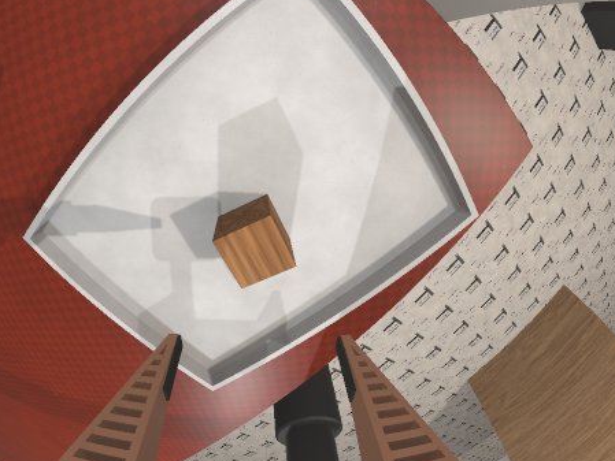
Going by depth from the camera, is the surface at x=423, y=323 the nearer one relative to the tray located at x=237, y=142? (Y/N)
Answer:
N.
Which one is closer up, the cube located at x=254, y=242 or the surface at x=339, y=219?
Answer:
The cube located at x=254, y=242.
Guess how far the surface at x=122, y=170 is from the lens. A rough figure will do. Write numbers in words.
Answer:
Two hundred seven millimetres.
